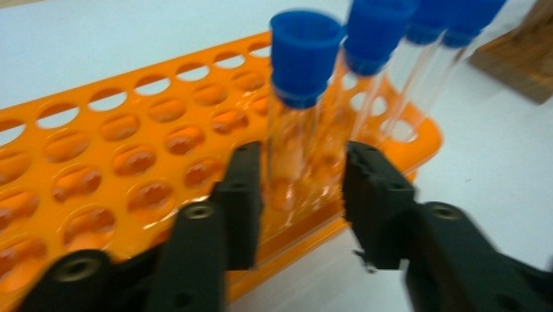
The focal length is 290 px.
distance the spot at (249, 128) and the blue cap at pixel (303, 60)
Roughly 3.0 inches.
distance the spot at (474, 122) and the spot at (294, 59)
Roughly 8.2 inches.
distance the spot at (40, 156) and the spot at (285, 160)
Roughly 4.2 inches.
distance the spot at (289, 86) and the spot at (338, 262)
Roughly 4.2 inches.
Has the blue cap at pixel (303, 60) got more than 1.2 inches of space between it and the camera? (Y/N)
Y.
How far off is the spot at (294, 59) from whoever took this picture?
Roughly 2.6 inches.
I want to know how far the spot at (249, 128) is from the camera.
Roughly 5.4 inches.
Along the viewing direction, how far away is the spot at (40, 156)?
Roughly 4.8 inches.
